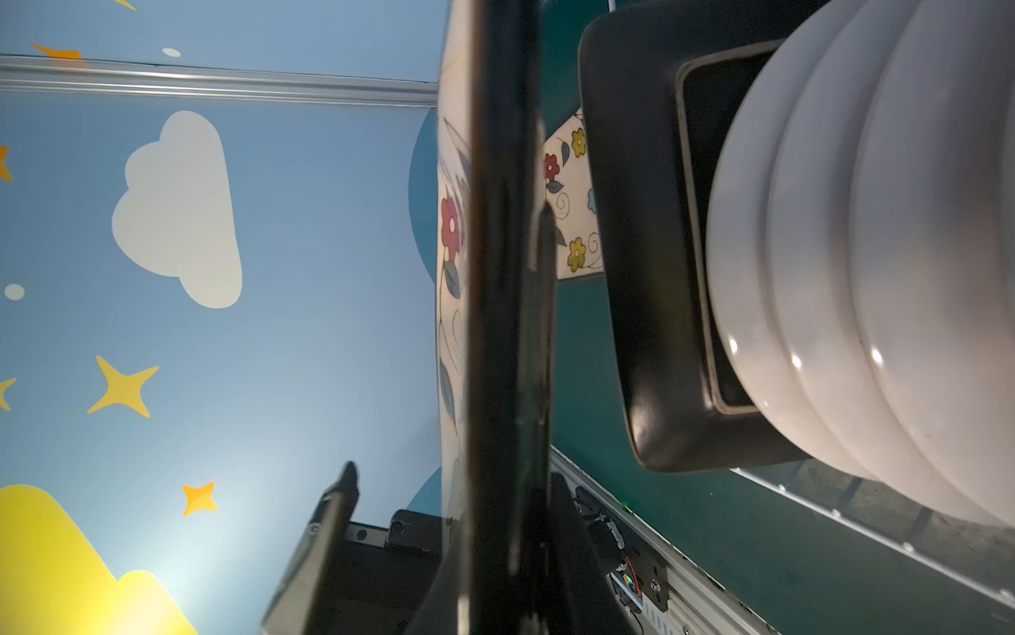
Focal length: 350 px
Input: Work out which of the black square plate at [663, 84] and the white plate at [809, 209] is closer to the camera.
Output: the white plate
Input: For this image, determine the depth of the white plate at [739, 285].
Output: 13.4 centimetres
